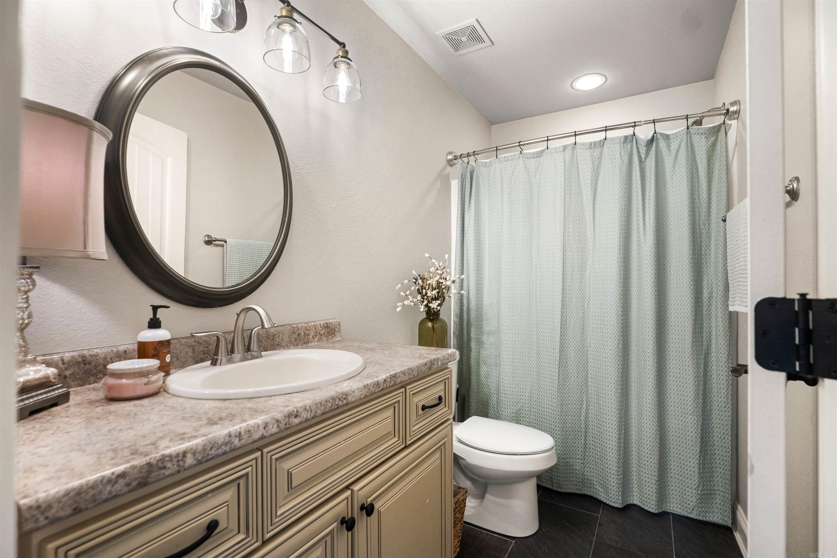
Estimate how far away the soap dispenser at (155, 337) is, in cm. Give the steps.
Opposite edges: (165, 305), (165, 377)
Actual size ≈ 19.8 cm
Size in pixels = 377 − 305 = 72 px
Focal length ≈ 370 px
Distance from the camera = focal length × actual size / size in pixels = 370 × 19.8 / 72 = 101.8 cm
